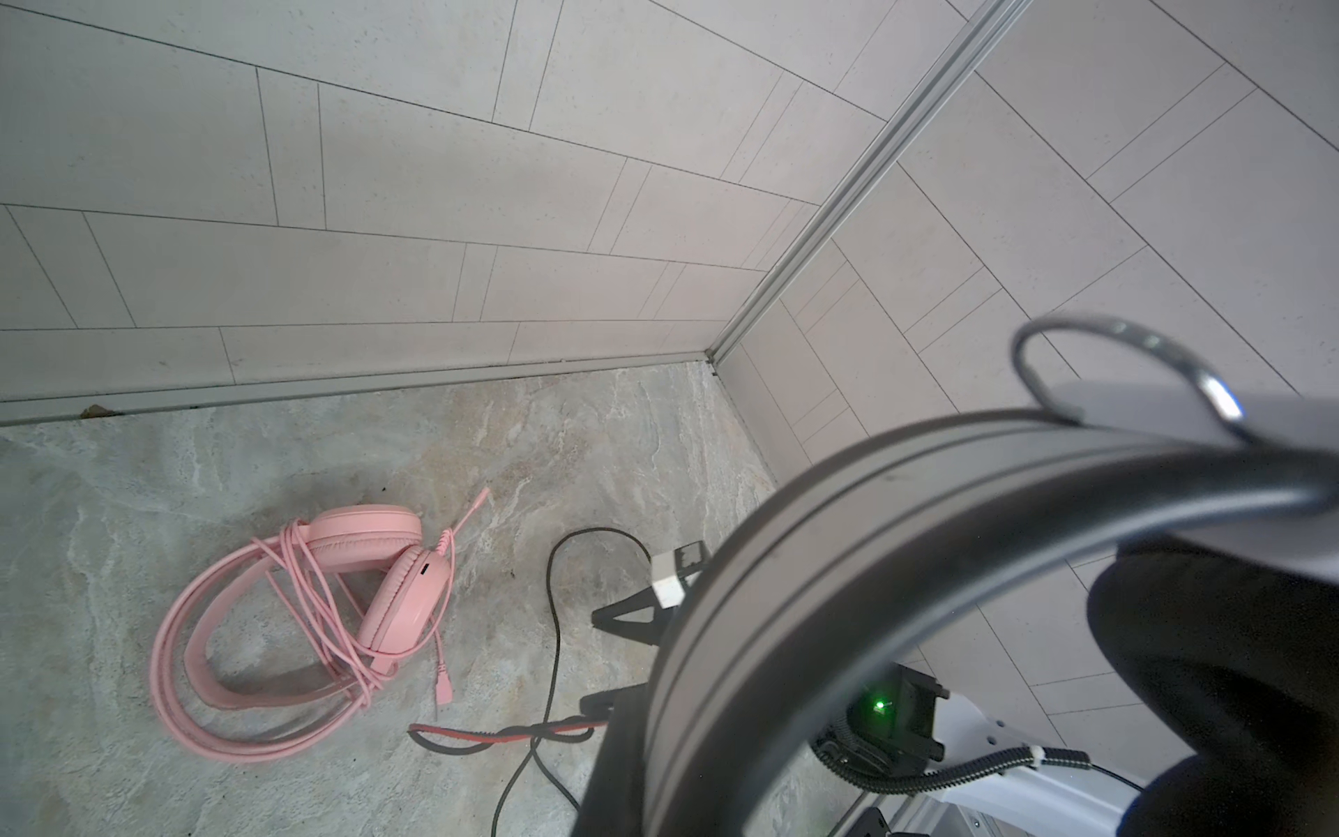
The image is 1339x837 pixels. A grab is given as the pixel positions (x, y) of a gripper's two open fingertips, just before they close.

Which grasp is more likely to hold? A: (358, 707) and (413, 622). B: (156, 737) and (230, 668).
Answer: B

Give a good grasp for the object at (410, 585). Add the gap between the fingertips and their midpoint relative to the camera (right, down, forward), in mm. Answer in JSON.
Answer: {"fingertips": [[294, 635], [351, 612]], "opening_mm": 44, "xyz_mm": [-294, 151, 426]}

